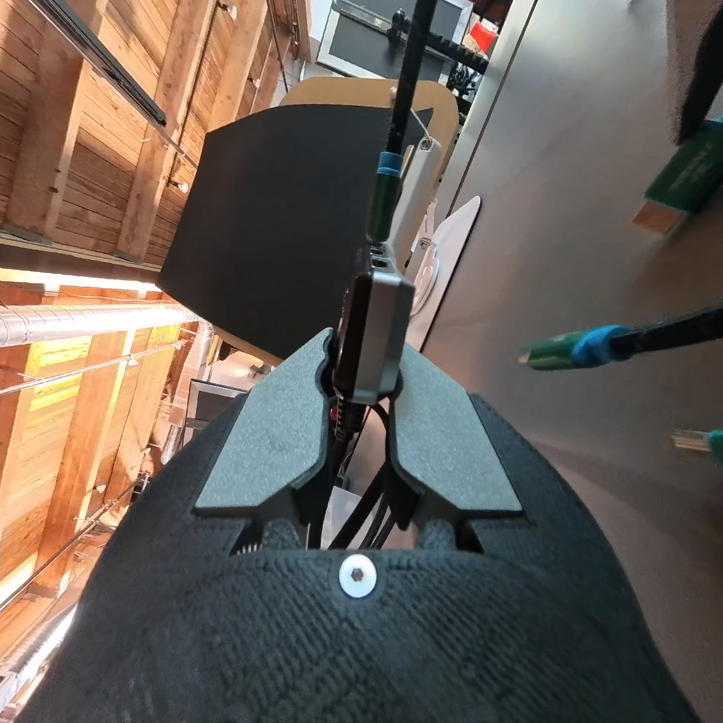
The estimated depth of the point at (58,18) from the camera is 1.88 metres.
From the viewpoint of this photo, the point at (63,421) is 3.75 metres away.
The depth of the point at (47,335) is 2.15 metres.
The z-distance from the camera to the point at (304,503) is 0.07 metres.
